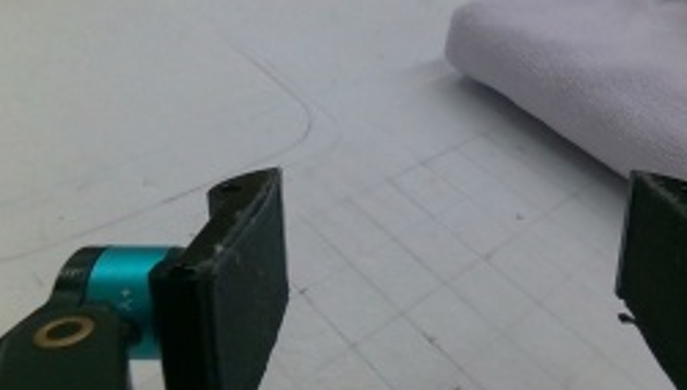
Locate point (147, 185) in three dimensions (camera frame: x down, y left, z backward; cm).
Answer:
(-0.3, 6.6, -20.8)

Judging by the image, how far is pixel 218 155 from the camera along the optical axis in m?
0.224

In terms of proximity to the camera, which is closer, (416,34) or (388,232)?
(388,232)

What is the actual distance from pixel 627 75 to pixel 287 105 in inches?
5.48

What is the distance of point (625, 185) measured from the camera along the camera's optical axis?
0.797 ft

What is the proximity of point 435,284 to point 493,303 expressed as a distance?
0.063ft

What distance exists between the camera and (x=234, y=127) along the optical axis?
237mm

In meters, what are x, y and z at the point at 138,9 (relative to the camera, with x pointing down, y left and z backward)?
(-0.091, 0.099, -0.300)

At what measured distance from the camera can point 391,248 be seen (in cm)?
19.9

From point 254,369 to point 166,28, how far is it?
0.794 feet

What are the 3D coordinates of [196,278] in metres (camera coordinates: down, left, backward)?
(0.009, 0.016, -0.069)

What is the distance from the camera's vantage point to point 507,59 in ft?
0.822

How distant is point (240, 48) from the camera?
28.6cm

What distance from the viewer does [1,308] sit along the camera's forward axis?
0.165m

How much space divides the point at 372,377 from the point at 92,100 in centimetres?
15.7

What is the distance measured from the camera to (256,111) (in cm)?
24.8

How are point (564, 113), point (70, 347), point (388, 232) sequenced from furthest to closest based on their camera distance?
point (564, 113), point (388, 232), point (70, 347)

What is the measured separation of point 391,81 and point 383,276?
0.123 m

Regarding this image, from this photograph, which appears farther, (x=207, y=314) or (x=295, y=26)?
(x=295, y=26)

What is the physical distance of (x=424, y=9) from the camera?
0.349 metres

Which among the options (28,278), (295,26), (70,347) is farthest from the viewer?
(295,26)

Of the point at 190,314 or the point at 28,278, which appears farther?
the point at 28,278

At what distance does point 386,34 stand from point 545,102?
109 millimetres
